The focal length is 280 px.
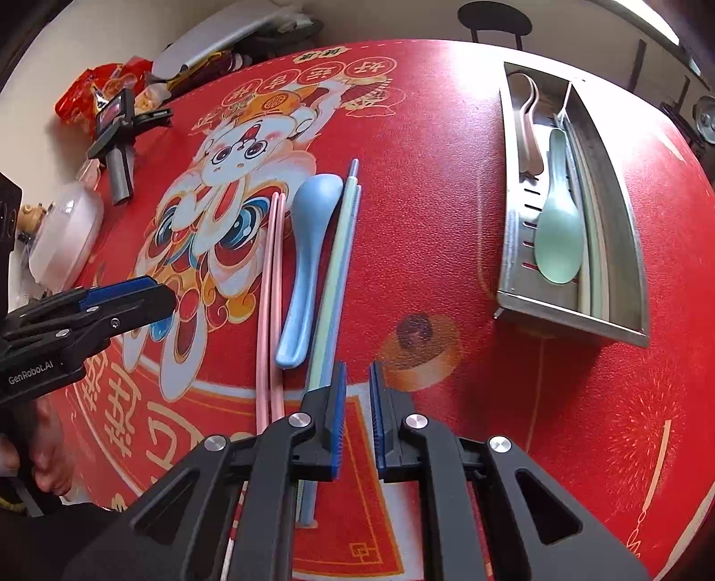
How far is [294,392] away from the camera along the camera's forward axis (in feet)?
0.505

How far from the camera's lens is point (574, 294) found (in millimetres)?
133

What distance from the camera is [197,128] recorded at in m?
0.323

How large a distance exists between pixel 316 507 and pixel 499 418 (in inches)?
4.56

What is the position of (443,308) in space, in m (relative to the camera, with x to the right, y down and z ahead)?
(0.051, 0.006, 0.152)

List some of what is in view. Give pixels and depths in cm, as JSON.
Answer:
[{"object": "red desk", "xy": [469, 224], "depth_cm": 16.7}, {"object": "steel tray", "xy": [577, 320], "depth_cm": 9.4}, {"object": "blue spoon", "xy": [309, 250], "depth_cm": 17.3}, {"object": "green spoon", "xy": [559, 233], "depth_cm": 13.3}]

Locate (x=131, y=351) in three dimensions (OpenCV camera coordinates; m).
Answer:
(-0.218, 0.052, 0.198)

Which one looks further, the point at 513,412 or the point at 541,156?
the point at 541,156

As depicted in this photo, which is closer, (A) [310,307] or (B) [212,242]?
(A) [310,307]

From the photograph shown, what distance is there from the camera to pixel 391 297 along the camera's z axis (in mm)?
161

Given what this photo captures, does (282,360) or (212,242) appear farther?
(212,242)

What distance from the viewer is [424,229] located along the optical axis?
172mm

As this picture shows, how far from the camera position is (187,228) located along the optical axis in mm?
230

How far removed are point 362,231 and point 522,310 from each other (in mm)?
115

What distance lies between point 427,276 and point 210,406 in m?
0.169

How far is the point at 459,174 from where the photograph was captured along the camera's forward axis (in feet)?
0.598

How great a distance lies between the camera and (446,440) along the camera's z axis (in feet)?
0.226

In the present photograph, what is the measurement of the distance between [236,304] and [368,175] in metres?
0.139
